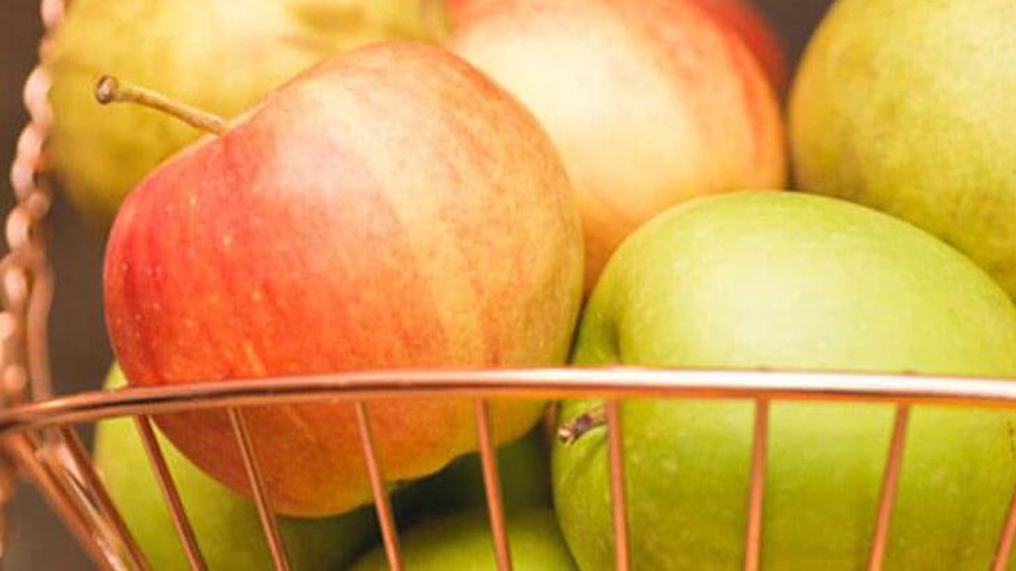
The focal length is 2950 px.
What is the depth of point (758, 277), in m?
0.430
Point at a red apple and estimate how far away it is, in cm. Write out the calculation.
Location: (350, 263)
Edges: (134, 383), (552, 148)
Size in pixels = sqrt((552 - 134)**2 + (383 - 148)**2) = 480 px
Real size ~ 7.0 cm
Distance from the camera = focal length * real size / size in pixels = 2950 * 7.0 / 480 = 43.0 cm
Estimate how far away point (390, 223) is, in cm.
43.0
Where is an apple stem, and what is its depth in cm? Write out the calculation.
Location: (158, 103)
Edges: (96, 84), (227, 128)
Size in pixels = sqrt((227 - 96)**2 + (128 - 84)**2) = 138 px
Real size ~ 2.1 cm
Distance from the camera = focal length * real size / size in pixels = 2950 * 2.1 / 138 = 44.9 cm
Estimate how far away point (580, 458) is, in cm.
43.7
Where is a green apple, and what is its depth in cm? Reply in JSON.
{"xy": [811, 449], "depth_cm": 41.5}
